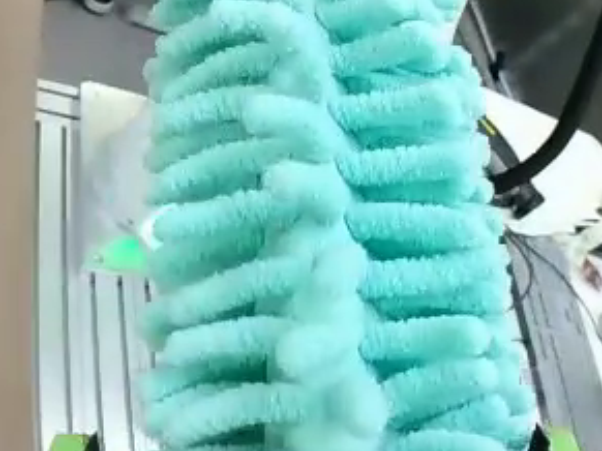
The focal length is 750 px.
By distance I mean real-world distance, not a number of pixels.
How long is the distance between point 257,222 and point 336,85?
0.109ft

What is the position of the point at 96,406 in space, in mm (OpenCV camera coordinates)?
(-190, 169, 666)

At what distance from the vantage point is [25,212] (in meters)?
0.558

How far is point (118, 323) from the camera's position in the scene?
722mm

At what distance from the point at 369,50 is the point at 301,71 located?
0.017 meters

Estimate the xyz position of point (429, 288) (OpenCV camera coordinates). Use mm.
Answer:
(23, 11, 132)

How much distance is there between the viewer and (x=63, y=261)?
28.22 inches

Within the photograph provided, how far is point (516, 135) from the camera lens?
3.738 ft

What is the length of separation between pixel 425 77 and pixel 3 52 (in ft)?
1.860

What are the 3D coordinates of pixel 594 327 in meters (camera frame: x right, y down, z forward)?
(0.433, 0.150, 1.041)

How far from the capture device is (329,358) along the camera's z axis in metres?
0.119

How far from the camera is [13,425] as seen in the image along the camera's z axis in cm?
47.1

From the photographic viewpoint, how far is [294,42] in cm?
13.8

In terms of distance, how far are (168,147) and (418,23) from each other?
0.055 m

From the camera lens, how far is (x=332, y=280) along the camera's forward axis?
122 millimetres

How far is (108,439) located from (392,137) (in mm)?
591

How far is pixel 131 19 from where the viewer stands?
6.137ft
